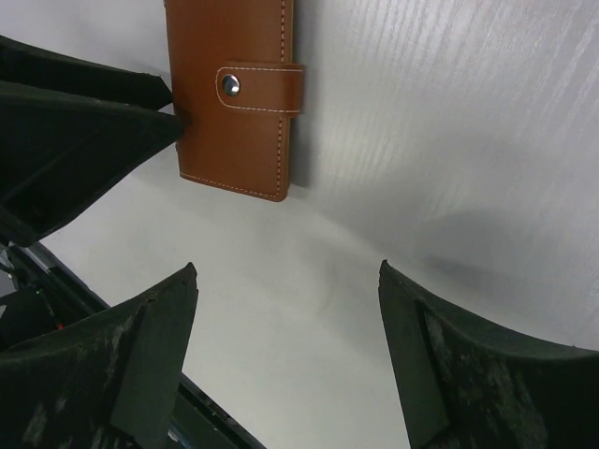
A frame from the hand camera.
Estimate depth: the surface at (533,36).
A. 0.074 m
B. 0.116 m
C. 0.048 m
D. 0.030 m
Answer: B
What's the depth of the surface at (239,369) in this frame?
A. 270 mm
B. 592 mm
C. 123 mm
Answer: A
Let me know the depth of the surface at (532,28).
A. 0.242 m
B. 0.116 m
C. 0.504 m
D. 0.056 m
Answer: B
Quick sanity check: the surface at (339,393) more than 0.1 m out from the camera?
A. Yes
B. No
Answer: A
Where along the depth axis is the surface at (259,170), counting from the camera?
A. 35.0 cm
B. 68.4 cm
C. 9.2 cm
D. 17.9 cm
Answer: D
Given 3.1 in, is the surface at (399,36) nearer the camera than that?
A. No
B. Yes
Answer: A
